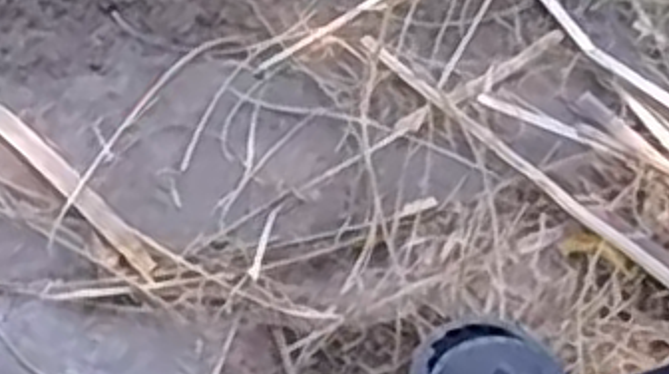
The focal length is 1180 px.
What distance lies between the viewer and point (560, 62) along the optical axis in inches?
51.48

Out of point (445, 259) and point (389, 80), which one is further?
point (389, 80)

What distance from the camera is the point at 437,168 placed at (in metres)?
1.211

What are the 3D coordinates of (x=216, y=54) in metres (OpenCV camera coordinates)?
(-0.128, -0.143, 1.281)

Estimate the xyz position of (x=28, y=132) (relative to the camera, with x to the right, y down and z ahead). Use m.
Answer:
(-0.308, -0.055, 1.209)

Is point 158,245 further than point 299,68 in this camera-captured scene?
No

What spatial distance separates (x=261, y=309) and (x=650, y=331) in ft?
1.209

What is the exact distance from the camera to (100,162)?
1193mm

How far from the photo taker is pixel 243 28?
1.291 meters

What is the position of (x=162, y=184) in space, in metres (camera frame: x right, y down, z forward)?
(-0.172, -0.003, 1.192)

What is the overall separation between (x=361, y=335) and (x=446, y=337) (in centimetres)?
8.6

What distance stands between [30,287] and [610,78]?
2.127ft

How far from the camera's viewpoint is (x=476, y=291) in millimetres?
1122

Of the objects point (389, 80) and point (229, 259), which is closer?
point (229, 259)

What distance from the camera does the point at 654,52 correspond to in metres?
1.310

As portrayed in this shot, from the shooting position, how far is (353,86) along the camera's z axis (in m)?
1.263

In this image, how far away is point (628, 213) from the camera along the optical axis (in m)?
1.174

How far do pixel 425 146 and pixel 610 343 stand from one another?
10.71 inches

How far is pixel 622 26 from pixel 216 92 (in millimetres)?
469

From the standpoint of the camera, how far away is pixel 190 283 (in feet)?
3.692

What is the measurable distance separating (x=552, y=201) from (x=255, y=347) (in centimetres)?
33.0
